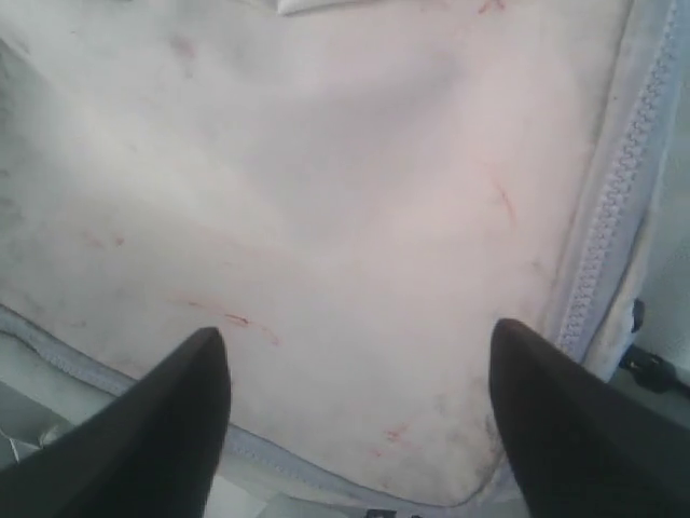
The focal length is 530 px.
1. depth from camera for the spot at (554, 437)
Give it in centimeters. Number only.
7
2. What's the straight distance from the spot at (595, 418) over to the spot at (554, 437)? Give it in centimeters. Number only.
1
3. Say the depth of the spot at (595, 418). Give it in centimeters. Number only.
8
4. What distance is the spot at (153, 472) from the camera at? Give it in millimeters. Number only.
68
